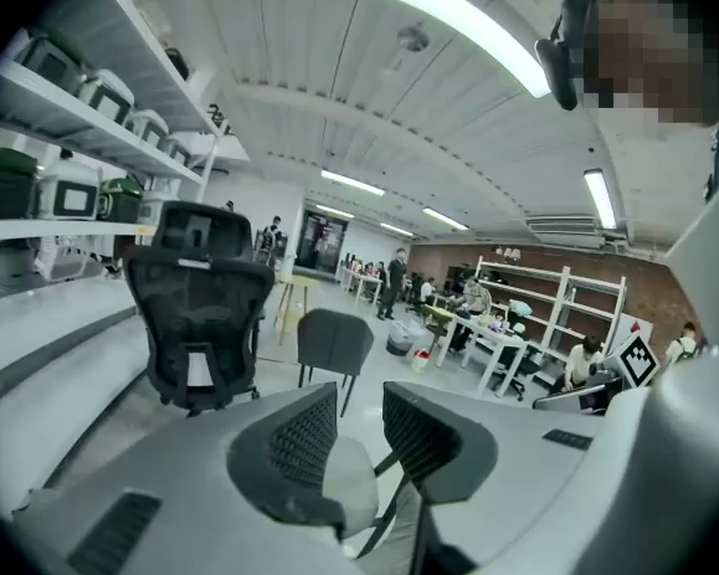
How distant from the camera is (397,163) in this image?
9.453ft

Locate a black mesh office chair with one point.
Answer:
(195, 304)

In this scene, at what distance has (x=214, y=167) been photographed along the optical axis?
3.376m

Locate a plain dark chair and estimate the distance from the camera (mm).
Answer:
[335, 339], 973 mm

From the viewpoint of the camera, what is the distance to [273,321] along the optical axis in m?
2.519

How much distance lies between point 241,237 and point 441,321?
9.064 feet

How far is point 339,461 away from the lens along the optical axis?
48.0 cm

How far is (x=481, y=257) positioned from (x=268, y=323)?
4750 mm

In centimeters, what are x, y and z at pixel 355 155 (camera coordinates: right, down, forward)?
(-6.9, -236.2, 299.0)

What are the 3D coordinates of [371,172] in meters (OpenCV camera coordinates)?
(0.247, -2.342, 3.475)

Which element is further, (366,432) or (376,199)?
(376,199)

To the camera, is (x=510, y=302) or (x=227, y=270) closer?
(x=227, y=270)

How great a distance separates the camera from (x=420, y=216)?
193.44 inches

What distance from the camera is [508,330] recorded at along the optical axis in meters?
1.735

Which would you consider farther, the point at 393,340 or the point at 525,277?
the point at 525,277

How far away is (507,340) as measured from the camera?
156.4cm

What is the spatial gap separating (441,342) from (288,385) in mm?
2934

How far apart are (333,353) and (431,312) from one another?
2.279 metres

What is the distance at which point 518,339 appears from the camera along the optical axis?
1.634 m
